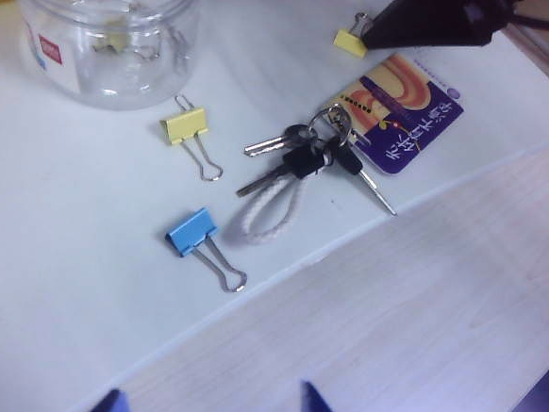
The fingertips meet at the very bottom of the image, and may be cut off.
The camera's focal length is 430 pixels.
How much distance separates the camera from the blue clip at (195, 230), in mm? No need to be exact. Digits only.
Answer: 230
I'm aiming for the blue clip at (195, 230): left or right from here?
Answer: left
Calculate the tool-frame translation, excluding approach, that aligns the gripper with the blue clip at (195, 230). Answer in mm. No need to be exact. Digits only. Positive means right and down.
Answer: [-24, 34]
